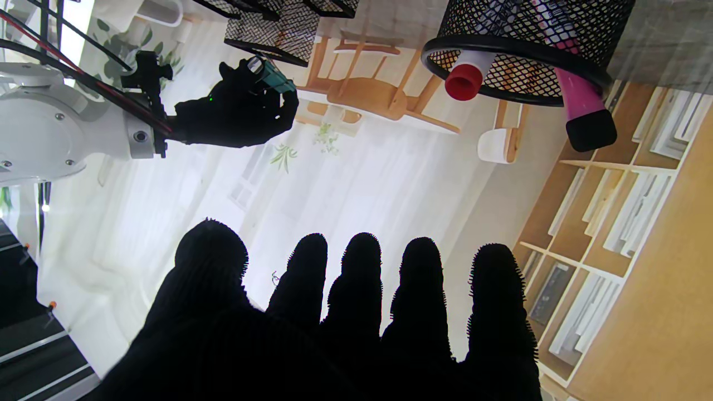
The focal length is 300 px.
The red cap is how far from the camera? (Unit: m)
0.127 m
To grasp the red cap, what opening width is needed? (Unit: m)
0.014 m
